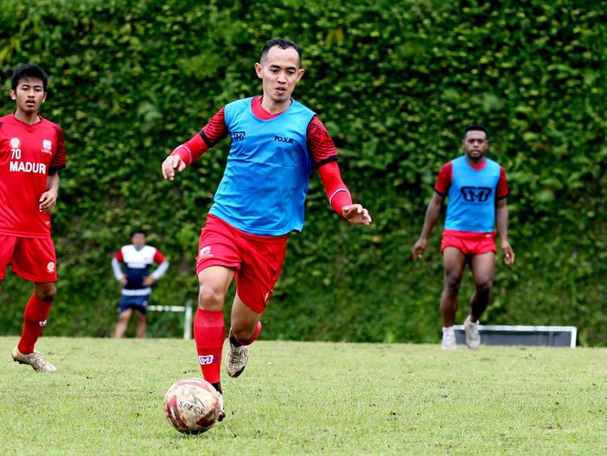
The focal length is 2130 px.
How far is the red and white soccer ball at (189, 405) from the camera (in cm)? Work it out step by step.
Edge pixels: (163, 405), (222, 405)
True size ≈ 27.7 cm
Apparent size = 222 − 163 = 59 px
Distance = focal length × true size / apparent size = 2130 × 27.7 / 59 = 1000.0 cm
